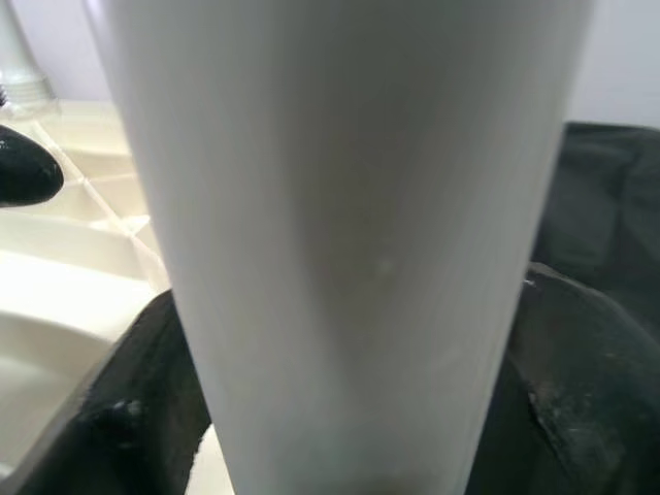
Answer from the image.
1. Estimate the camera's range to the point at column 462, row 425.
6.4 cm
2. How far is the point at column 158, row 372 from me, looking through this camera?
5.9 cm
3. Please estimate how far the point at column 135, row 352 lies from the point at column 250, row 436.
2.1 cm
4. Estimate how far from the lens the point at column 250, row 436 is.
6.3 cm
